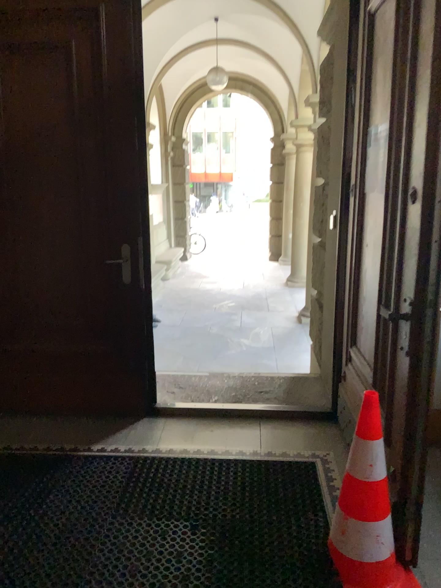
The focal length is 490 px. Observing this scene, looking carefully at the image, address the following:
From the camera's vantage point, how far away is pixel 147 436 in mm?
2941

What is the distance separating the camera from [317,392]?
133 inches

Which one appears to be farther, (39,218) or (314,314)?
(314,314)

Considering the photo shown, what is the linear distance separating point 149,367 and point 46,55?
77.4 inches

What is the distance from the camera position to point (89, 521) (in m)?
2.19

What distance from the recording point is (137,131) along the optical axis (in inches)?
112

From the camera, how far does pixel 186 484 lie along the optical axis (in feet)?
8.09

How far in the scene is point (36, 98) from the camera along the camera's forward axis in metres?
2.84

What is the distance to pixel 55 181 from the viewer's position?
2.93 metres

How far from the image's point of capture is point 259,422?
3.12 m

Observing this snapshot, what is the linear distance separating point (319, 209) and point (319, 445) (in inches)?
59.6

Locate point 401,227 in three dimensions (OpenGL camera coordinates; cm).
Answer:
(67, 22, -179)

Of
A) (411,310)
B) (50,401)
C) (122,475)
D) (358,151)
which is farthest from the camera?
(50,401)

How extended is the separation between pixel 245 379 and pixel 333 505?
1.82 m

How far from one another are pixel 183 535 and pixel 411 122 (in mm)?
1869

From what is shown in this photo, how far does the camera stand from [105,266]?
3020 millimetres

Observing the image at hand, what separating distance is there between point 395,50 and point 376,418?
4.42ft

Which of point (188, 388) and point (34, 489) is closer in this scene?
point (34, 489)

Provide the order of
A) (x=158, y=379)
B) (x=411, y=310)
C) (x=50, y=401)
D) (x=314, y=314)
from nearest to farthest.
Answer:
(x=411, y=310) → (x=50, y=401) → (x=314, y=314) → (x=158, y=379)

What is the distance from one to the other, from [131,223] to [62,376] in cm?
111

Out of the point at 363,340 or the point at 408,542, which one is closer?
the point at 408,542

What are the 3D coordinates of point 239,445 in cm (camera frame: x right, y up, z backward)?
(11, -91, -282)

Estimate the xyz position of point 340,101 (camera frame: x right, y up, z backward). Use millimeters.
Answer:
(743, 1150, -3020)
